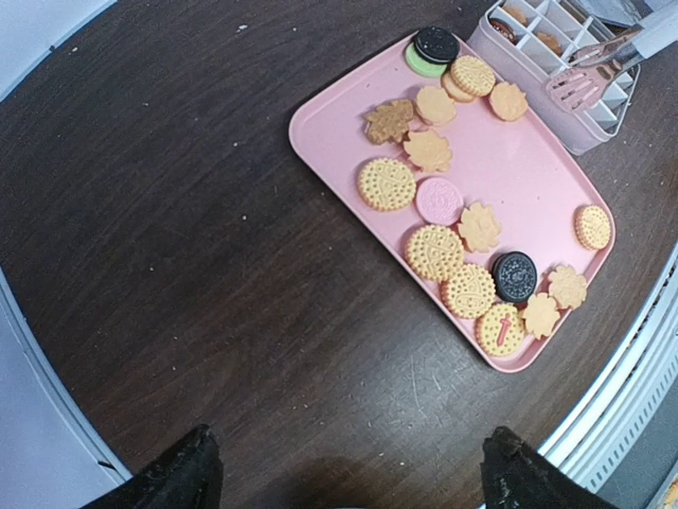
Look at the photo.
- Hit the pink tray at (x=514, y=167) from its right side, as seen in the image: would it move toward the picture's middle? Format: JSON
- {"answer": "yes"}
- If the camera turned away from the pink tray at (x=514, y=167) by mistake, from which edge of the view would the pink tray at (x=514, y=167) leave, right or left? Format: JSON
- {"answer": "right"}
